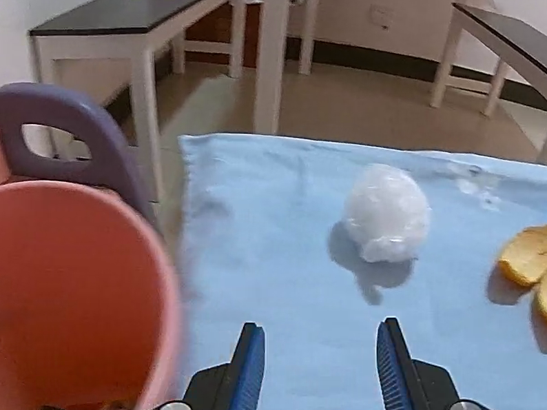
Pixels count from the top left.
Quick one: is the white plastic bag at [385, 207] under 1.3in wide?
no
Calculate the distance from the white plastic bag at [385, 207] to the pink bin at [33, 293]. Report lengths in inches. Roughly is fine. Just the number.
11
